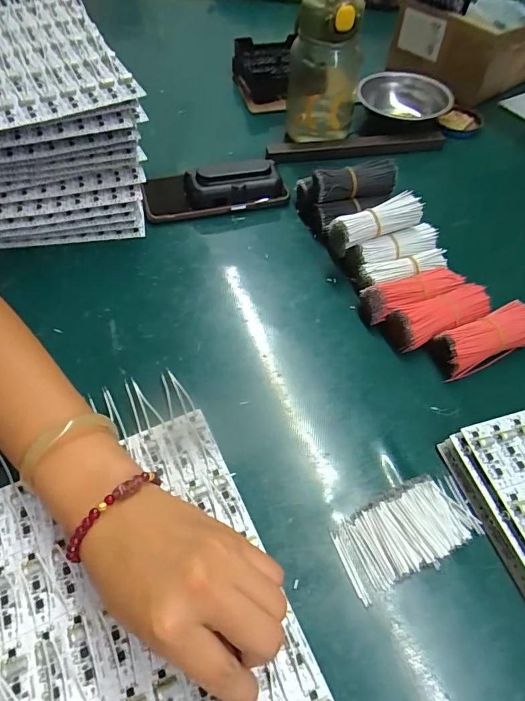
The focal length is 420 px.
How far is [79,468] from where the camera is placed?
9.76 inches

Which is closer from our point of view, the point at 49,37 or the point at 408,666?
the point at 408,666

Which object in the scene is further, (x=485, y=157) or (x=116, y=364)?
(x=485, y=157)

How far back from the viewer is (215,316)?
396 mm

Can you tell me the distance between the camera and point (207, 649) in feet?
0.649

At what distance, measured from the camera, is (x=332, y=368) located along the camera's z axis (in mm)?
367

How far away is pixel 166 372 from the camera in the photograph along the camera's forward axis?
351mm

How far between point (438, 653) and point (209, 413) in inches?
8.52

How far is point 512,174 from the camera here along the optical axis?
573 millimetres

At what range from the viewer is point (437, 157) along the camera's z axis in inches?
21.65

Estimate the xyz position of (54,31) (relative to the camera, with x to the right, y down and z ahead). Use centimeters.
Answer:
(-21.6, -33.1, 43.9)

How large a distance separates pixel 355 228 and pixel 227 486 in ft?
0.843

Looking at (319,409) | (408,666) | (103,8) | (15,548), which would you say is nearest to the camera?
(408,666)

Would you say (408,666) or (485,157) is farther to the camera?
(485,157)

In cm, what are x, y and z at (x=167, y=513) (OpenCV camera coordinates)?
(-5.4, 9.2, 23.8)

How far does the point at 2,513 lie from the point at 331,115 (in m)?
0.565

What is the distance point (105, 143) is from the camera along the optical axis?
1.337 feet

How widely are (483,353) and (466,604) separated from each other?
0.191m

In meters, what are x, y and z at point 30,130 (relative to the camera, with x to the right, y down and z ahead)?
(-0.206, -0.195, 0.374)

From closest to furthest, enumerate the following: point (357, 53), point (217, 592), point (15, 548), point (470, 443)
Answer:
1. point (217, 592)
2. point (15, 548)
3. point (470, 443)
4. point (357, 53)

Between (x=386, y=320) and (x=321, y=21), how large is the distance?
0.346m

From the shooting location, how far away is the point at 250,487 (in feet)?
1.006

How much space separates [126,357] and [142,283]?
0.089 metres
